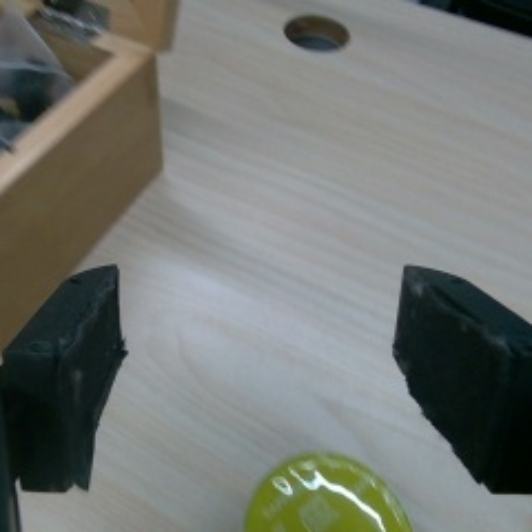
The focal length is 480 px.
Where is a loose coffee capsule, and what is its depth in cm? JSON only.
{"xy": [324, 495], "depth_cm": 15.0}
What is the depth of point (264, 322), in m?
0.22
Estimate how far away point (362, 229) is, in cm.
25.7
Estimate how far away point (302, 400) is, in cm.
20.4
